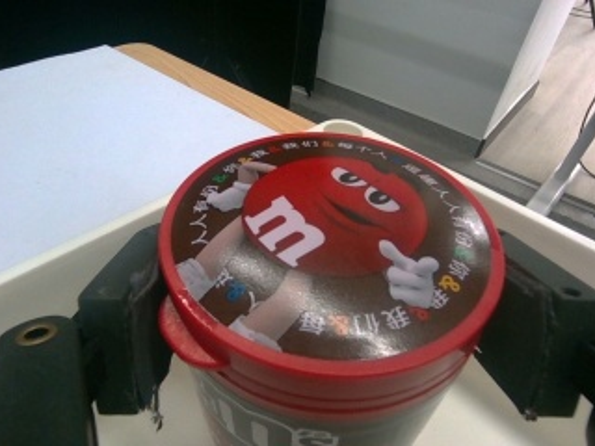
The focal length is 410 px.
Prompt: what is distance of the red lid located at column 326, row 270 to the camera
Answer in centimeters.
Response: 5.8

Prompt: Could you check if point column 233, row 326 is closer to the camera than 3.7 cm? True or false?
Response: False

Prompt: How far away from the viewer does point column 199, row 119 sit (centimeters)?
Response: 31.9

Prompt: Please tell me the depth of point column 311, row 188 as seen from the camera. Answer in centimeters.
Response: 7.1

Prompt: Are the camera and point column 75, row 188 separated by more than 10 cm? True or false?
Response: True

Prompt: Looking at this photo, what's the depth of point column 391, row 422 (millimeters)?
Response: 61

